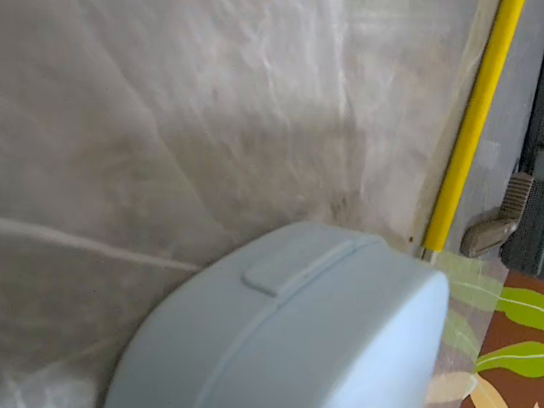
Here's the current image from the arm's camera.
What's nearer the camera in this picture, the yellow rod at pixel <490, 58> or the alarm at pixel <274, 399>? the alarm
What's nearer the camera in this picture, point <447, 153> or point <331, 157>? point <331, 157>
What's nearer the camera in this picture, point <499, 314> or point <186, 109>? point <186, 109>
What's nearer the camera in this picture, point <341, 402> or point <1, 53>? point <1, 53>
what is distance between the alarm at pixel <274, 399> and point <76, 62>
Measure in centimeters. Round it. 6 cm
